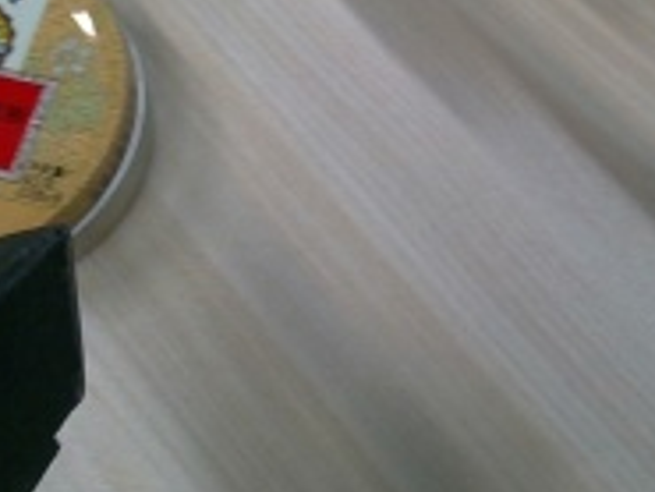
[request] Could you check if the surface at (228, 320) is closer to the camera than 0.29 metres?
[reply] Yes.
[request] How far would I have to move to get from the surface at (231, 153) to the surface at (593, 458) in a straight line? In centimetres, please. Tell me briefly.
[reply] Going straight from the surface at (231, 153) to the surface at (593, 458) covers 9.5 centimetres.
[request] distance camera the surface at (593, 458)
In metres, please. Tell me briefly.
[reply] Seen from the camera, the surface at (593, 458) lies at a depth of 0.146 metres.
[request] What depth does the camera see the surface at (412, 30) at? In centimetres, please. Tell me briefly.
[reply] The camera is separated from the surface at (412, 30) by 17.1 centimetres.
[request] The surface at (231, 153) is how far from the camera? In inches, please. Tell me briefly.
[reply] The distance from the camera to the surface at (231, 153) is 6.5 inches.
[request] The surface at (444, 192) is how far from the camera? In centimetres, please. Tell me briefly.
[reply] The surface at (444, 192) sits 16.1 centimetres from the camera.
